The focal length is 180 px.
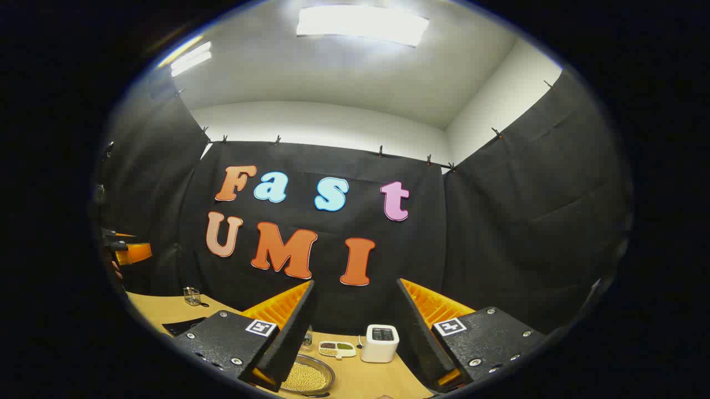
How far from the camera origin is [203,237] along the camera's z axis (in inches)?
33.88

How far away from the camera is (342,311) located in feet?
2.791

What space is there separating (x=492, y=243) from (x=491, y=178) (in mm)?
452

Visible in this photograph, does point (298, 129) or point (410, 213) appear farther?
point (298, 129)

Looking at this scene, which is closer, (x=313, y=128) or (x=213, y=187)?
(x=213, y=187)

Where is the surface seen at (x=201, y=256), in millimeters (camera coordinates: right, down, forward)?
(-926, 283, 822)

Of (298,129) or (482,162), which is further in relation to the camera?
(298,129)

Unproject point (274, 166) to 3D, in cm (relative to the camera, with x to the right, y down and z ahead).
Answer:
(-53.8, -40.7, 118.0)

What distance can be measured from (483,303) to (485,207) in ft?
2.067

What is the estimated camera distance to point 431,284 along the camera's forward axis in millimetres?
933

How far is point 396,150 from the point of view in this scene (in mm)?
2273

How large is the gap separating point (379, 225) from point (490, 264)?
27.20 inches

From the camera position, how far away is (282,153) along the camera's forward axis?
4.075 ft

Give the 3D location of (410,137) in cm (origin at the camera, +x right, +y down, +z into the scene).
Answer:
(89.4, -133.6, 238.9)

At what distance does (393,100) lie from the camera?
7.219ft

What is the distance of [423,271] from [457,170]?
90.0cm

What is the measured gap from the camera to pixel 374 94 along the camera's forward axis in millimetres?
2138

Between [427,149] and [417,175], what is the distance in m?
1.525

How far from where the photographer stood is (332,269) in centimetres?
92.5

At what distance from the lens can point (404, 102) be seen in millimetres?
2224

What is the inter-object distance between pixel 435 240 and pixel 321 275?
70.9cm
